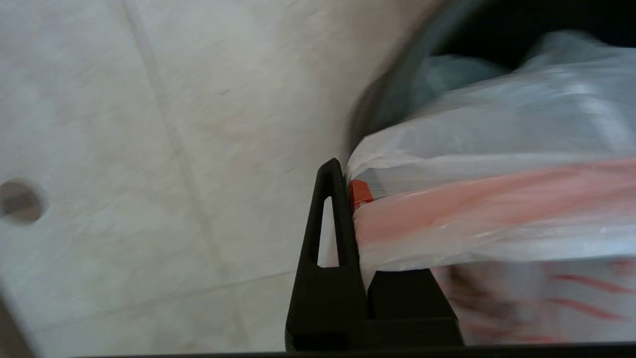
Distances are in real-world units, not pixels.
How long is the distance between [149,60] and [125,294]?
1.041 feet

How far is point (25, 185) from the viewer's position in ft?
1.352

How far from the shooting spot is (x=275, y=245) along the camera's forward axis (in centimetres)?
43.3

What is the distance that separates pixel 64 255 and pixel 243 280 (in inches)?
9.61

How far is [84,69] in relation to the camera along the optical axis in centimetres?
37.7

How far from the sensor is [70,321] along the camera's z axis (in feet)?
1.543

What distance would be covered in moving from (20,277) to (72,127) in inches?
9.27

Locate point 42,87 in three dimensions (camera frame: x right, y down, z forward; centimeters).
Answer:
(-32.4, -11.4, 38.1)

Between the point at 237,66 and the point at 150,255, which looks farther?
the point at 150,255

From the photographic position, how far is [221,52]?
374 millimetres

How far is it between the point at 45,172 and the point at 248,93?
0.910 feet

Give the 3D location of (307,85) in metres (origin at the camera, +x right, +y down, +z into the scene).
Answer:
(-0.012, -0.116, 0.384)

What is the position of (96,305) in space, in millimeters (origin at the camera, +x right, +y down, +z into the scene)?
(-315, 173, 461)

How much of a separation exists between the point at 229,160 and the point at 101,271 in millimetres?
244

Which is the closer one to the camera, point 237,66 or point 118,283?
point 237,66

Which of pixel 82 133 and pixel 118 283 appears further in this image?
pixel 118 283

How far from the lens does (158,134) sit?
1.298 feet

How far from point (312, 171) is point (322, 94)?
0.311ft

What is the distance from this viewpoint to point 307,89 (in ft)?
1.263

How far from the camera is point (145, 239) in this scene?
0.432 meters

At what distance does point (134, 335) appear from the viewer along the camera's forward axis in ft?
1.554
